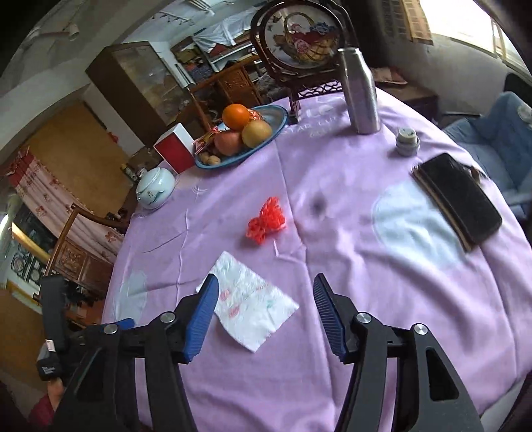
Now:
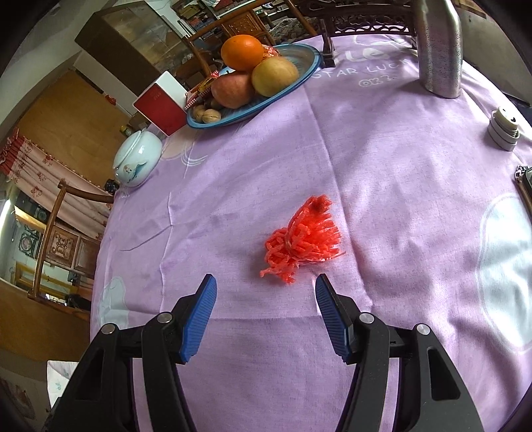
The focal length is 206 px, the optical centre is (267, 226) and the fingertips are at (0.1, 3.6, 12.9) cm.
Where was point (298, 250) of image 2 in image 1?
[264, 223]
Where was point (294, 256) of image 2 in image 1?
[262, 226]
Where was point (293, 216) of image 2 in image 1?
[261, 208]
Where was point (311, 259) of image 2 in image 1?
[272, 228]
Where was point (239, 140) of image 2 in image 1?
[233, 176]
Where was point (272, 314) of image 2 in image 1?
[253, 261]
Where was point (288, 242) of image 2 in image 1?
[259, 220]
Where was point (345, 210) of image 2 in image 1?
[291, 207]
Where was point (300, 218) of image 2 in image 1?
[265, 208]
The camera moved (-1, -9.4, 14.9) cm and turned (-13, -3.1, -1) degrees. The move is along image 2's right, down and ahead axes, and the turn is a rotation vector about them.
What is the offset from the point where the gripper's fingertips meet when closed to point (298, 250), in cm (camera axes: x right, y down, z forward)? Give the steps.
In image 1: (264, 223)
Lens distortion: small
Without the rotation = (264, 223) rotated by (13, 3.1, 1) degrees = (276, 175)
Parallax in y = 175 - 250 = -75 px
Pixels from centre = 175 - 226 = -51 px
Depth = (focal length * move down - pixels from centre * move ahead) / parallax = (206 * (-9.4) - (-51) * 14.9) / (-75) = (-1936.4 - (-759.9)) / (-75) = -1176.5 / (-75) = 15.7 cm
Right of the camera = (x - centre x) * depth / focal length = (298 - 267) * 15.7 / 206 = 2.4 cm
Down from the camera = (y - centre y) * depth / focal length = (250 - 226) * 15.7 / 206 = 1.8 cm
From the fingertips = (right, down, depth) - fingertips = (2.4, 1.8, 15.7) - (0.1, 3.6, 12.9) = (2.3, -1.8, 2.8) cm
Between the fingers? no
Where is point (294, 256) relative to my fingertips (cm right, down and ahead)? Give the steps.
In image 1: (262, 226)
Lens distortion: small
Without the rotation = (262, 226) rotated by (13, 3.1, 1) degrees = (274, 178)
Parallax in y = 178 - 256 = -78 px
Pixels from centre = 178 - 226 = -48 px
Depth = (focal length * move down - pixels from centre * move ahead) / parallax = (206 * (-9.4) - (-48) * 14.9) / (-78) = (-1936.4 - (-715.2)) / (-78) = -1221.2 / (-78) = 15.7 cm
Right of the camera = (x - centre x) * depth / focal length = (294 - 267) * 15.7 / 206 = 2.1 cm
Down from the camera = (y - centre y) * depth / focal length = (256 - 226) * 15.7 / 206 = 2.3 cm
From the fingertips = (right, down, depth) - fingertips = (2.1, 2.3, 15.7) - (0.1, 3.6, 12.9) = (2.0, -1.3, 2.8) cm
Between the fingers? no
